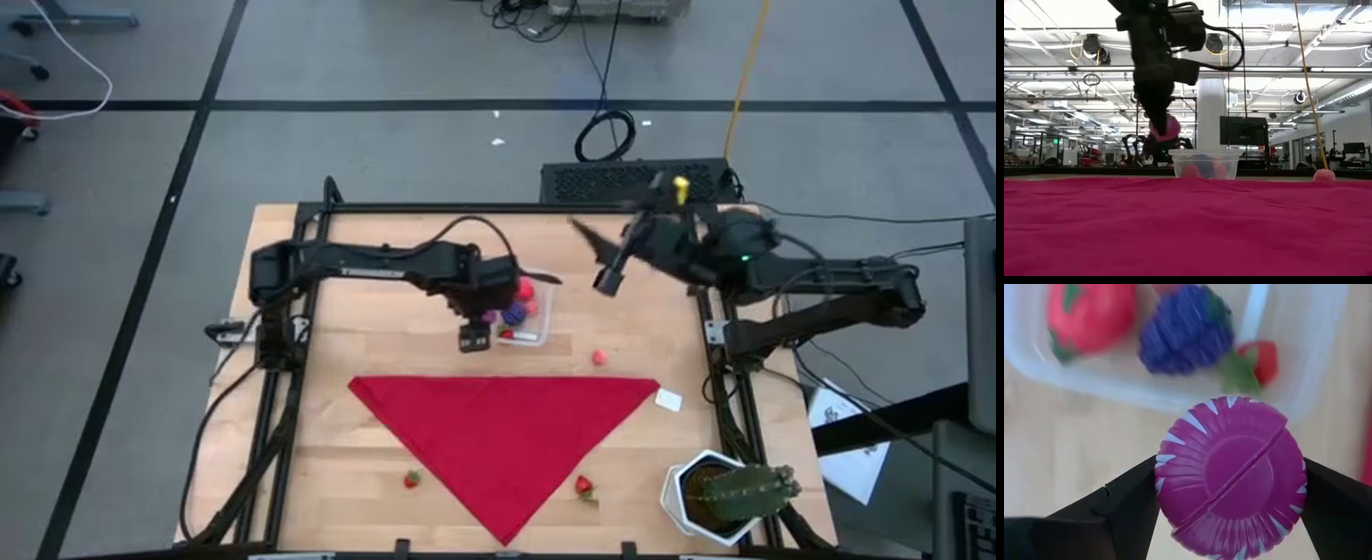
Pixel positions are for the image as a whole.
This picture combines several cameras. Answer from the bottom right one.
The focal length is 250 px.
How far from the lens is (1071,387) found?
0.197 metres

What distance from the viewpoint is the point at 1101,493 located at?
0.235ft

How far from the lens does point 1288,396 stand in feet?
0.583

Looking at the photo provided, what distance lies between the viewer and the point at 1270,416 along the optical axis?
80mm

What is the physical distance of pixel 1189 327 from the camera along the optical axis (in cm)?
13.5

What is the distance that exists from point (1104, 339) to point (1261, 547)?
0.136 metres

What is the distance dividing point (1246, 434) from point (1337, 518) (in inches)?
1.42

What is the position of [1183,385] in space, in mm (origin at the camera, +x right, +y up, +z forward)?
(-3, 27, 186)

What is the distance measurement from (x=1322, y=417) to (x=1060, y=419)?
20.1cm

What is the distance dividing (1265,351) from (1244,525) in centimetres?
10.8

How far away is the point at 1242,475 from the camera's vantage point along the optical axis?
0.076 m

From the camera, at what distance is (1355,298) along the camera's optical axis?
0.163m

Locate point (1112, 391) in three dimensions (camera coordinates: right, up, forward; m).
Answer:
(-0.057, 0.023, 0.194)

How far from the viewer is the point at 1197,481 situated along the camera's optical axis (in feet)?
0.255

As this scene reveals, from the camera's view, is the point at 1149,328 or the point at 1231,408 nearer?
the point at 1231,408

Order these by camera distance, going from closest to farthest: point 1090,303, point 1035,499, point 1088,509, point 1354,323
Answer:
point 1088,509
point 1090,303
point 1354,323
point 1035,499

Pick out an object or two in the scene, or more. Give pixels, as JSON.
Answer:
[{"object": "clear tupperware", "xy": [1295, 369]}]

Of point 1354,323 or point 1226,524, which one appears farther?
point 1354,323
